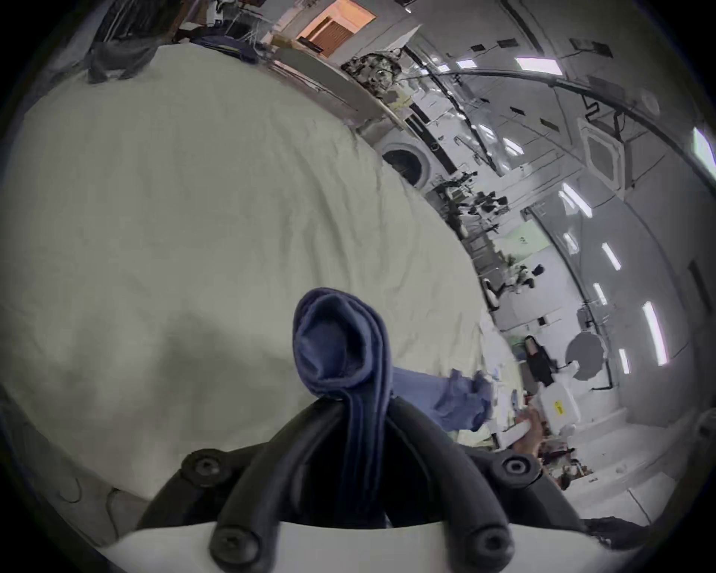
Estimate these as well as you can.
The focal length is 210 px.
Prompt: Compute the norm of the vector from point <484, 293> to point <533, 270>. Give it in centimetres.
Response: 117.6 centimeters

Prompt: How far off is point <484, 293> from whoever took this picture, in centimetres?
Response: 378.2 centimeters

Prompt: how far is it point <355, 253> to point <364, 300>
Give it in centimetres.
Response: 9.3 centimeters

Prompt: If I'm looking through this camera, how far away is point <355, 253>, in centimetres?
Response: 38.5 centimeters

